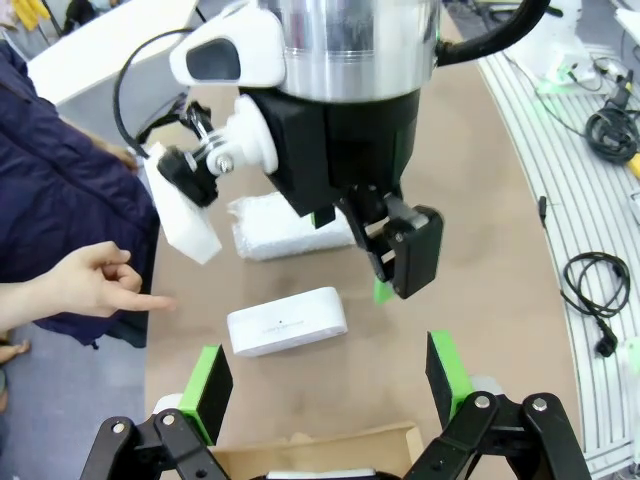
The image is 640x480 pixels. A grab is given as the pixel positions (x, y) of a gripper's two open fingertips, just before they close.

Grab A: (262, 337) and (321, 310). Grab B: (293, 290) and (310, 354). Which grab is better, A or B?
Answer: B

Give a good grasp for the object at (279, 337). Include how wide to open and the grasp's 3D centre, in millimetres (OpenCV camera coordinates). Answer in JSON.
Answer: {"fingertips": [[280, 295], [304, 354]], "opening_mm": 79, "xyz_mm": [-38, 93, 425]}

